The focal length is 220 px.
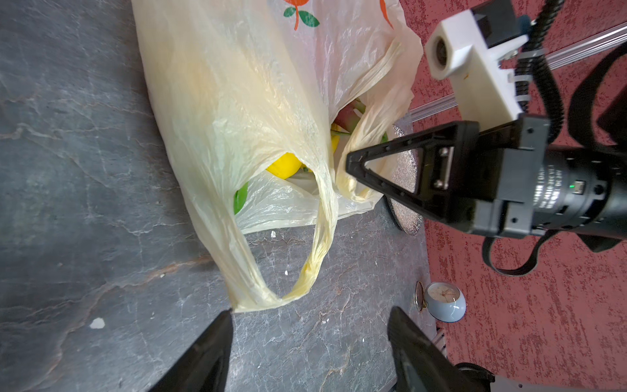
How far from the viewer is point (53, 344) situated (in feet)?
0.379

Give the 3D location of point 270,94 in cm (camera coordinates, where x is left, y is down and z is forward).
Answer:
(2.7, -6.3, 14.7)

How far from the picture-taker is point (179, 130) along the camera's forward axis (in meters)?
0.130

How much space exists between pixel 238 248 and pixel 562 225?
0.667 feet

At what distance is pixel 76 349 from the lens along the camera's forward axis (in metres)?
0.122

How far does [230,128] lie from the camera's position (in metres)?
0.132

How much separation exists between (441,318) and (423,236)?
0.234m

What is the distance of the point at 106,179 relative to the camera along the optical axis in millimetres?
142

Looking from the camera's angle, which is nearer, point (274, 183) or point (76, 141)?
point (76, 141)

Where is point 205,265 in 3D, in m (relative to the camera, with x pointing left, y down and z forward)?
(0.086, 0.055, 0.181)

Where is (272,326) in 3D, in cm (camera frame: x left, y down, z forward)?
(3.8, 12.4, 22.1)

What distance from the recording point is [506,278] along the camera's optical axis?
0.632 m

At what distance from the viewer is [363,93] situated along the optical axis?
8.51 inches

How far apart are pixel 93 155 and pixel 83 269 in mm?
65

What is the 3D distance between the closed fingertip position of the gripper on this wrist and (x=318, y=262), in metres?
0.103

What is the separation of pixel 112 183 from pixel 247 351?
165mm

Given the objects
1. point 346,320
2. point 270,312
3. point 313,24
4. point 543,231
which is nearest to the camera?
point 543,231

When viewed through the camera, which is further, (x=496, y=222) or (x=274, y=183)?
(x=274, y=183)

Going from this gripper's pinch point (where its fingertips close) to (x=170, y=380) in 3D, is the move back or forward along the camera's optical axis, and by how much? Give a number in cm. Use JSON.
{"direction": "back", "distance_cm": 3.4}

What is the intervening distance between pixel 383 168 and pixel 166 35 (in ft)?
0.594

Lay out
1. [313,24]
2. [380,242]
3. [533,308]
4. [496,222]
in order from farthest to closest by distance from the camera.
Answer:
[533,308] > [380,242] > [313,24] > [496,222]

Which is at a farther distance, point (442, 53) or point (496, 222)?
point (442, 53)

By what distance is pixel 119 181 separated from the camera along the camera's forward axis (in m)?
0.147

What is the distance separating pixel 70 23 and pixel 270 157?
0.501 ft

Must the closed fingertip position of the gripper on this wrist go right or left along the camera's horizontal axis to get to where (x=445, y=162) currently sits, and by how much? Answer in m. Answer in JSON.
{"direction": "right", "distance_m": 0.091}

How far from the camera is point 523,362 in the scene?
1.897 feet

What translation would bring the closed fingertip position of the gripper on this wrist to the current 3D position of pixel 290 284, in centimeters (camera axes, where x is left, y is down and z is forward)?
(2.3, 4.4, 15.2)
